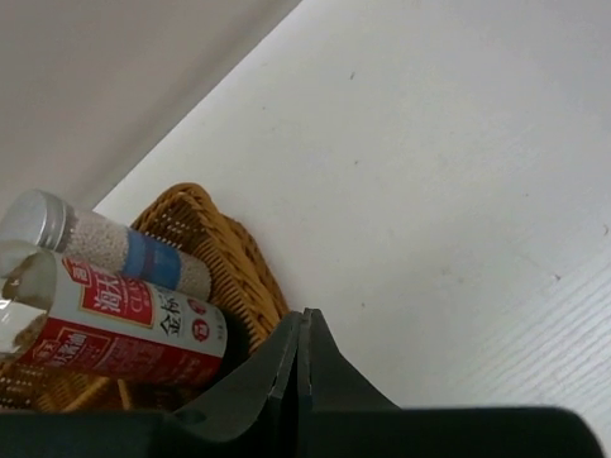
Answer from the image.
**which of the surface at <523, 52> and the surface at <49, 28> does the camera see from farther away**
The surface at <49, 28>

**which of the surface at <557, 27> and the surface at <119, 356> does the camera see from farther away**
The surface at <557, 27>

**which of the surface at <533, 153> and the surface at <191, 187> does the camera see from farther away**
The surface at <191, 187>

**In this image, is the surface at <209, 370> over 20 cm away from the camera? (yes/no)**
Yes

